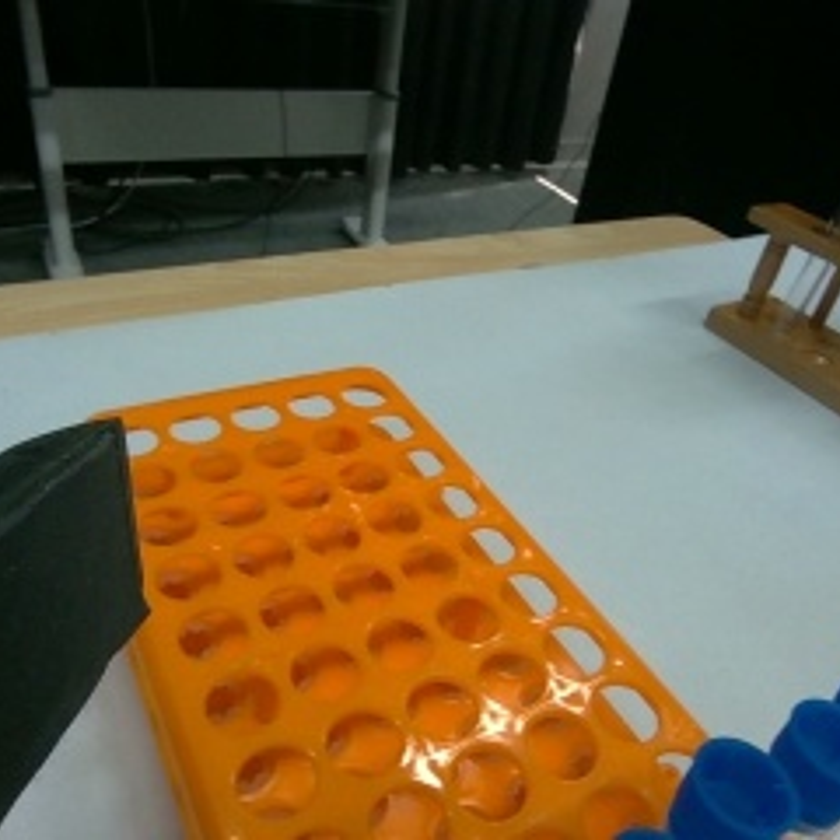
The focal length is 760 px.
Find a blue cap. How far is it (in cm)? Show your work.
Position in the image: (733, 803)
Edges: (680, 789), (792, 789)
Size in pixels = 792 - 680 = 112 px
Physical size ≈ 1.7 cm
Depth = focal length × physical size / size in pixels = 760 × 1.7 / 112 = 11.5 cm
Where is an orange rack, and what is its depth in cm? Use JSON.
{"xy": [397, 691], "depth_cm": 19.7}
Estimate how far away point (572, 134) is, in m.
2.795
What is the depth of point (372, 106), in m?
1.824
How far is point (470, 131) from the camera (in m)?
2.538
